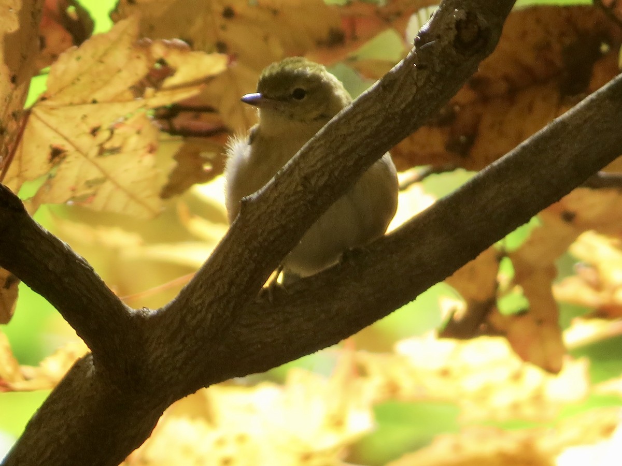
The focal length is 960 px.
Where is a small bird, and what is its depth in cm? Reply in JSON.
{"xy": [280, 140], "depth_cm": 28.4}
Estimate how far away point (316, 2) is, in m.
0.27
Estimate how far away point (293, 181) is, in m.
0.21
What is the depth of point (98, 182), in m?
0.27
